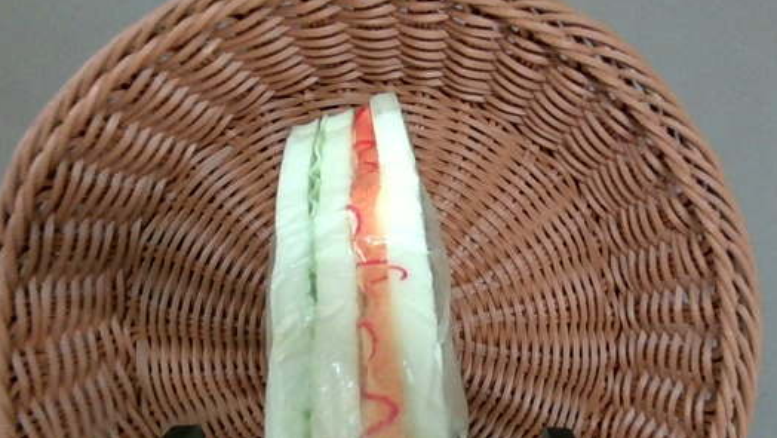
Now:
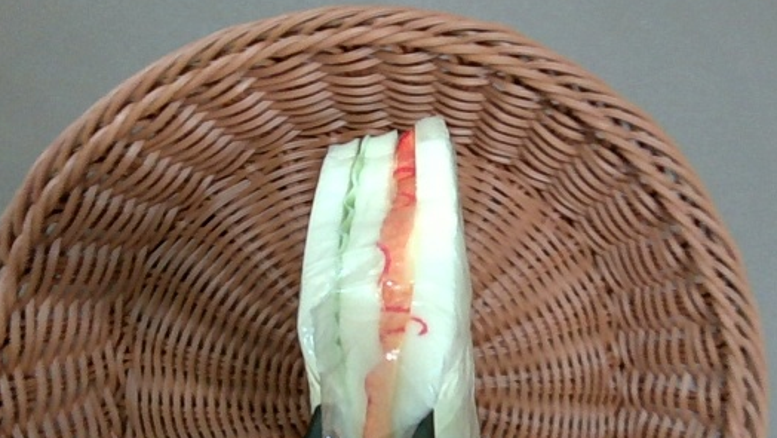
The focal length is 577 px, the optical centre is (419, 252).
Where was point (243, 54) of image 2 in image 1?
[205, 13]
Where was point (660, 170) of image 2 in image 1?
[627, 82]
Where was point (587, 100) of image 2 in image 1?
[547, 21]
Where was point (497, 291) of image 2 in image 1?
[483, 227]
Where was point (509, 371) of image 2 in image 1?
[504, 305]
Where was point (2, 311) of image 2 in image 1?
[5, 289]
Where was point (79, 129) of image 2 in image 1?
[58, 106]
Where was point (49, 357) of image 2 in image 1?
[57, 332]
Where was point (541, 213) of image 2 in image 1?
[520, 146]
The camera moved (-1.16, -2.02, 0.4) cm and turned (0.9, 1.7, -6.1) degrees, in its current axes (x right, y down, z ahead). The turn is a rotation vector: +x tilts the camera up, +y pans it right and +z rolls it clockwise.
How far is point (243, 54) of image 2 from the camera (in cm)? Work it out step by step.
Same point in image 1: (205, 13)
Lens distortion: small
Without the rotation = (205, 13) rotated by (-0.9, -1.7, 6.1) degrees = (213, -1)
Disparity in y = -1 - 54 = -55 px
Pixels from centre = -1 - 252 = -253 px
Depth = (focal length × move down - pixels from centre × move ahead) / disparity = (577 × (-2.02) - (-253) × 0.4) / (-55) = (-1165.54 - (-101.2)) / (-55) = -1064.34 / (-55) = 19.4 cm
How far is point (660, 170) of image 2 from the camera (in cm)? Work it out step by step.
Same point in image 1: (627, 82)
Lens distortion: small
Without the rotation = (627, 82) rotated by (-0.9, -1.7, 6.1) degrees = (623, 115)
Disparity in y = 115 - 170 = -55 px
Pixels from centre = 115 - 252 = -137 px
Depth = (focal length × move down - pixels from centre × move ahead) / disparity = (577 × (-2.02) - (-137) × 0.4) / (-55) = (-1165.54 - (-54.8)) / (-55) = -1110.74 / (-55) = 20.2 cm
